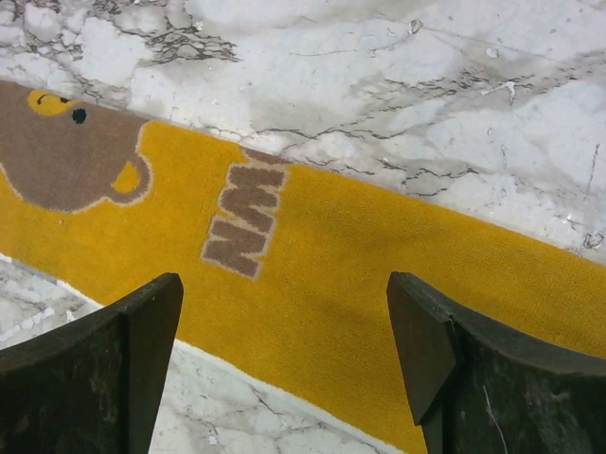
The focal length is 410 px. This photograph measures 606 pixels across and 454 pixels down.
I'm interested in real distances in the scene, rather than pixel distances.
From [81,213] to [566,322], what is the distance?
0.947 ft

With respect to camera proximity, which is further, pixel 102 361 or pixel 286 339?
pixel 286 339

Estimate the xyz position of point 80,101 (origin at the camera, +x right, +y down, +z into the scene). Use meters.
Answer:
(-0.147, -0.083, 0.270)

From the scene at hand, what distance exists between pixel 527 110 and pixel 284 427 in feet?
0.70

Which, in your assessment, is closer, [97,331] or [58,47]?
[97,331]

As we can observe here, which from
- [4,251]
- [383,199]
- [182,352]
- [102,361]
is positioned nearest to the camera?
[102,361]

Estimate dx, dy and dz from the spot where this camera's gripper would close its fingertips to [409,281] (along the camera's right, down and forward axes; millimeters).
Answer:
(40, -2, -19)

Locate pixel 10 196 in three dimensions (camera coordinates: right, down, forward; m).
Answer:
(-0.214, -0.023, 0.298)

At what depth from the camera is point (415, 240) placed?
20.7 cm

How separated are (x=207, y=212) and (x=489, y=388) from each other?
19.9 centimetres

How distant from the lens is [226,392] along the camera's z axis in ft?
0.81

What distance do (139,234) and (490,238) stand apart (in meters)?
0.20

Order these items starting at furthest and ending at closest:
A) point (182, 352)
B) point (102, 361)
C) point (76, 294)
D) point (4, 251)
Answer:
point (4, 251), point (76, 294), point (182, 352), point (102, 361)

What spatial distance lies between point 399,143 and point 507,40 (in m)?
0.07

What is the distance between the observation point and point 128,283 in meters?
0.26

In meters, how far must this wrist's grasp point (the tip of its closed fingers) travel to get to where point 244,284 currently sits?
0.09

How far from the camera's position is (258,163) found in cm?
23.4

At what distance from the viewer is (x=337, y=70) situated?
0.23 metres

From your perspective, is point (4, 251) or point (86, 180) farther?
point (4, 251)

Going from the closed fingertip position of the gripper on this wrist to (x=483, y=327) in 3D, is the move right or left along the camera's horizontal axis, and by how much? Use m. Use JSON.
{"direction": "right", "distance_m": 0.046}

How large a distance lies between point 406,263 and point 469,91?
0.303 feet

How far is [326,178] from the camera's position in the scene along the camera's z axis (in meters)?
0.22

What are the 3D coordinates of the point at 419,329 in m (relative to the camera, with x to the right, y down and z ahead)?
(0.032, 0.028, 0.112)

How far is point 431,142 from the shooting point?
8.31 inches

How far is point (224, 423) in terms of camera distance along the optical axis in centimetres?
24.9

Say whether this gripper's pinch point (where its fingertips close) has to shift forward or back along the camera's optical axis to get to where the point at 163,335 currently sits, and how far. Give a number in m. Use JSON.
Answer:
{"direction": "back", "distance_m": 0.021}

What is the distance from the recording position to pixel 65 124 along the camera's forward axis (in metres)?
0.27
